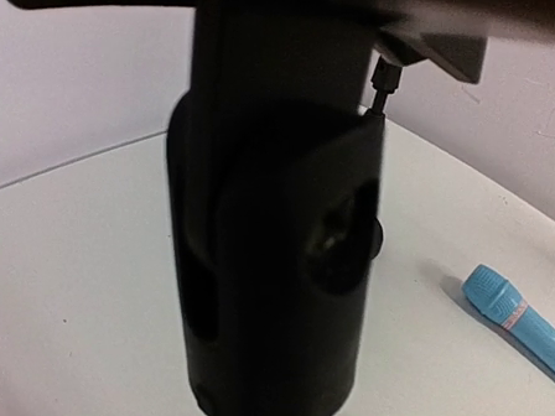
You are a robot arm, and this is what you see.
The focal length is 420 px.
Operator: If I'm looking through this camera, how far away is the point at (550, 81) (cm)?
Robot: Around 60 cm.
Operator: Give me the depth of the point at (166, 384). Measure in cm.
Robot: Around 29 cm.
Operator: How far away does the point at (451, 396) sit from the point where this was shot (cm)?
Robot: Around 32 cm.
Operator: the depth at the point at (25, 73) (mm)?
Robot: Around 410 mm.
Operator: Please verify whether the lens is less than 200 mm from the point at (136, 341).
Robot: No.
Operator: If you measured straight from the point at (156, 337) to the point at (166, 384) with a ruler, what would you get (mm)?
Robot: Around 45 mm.
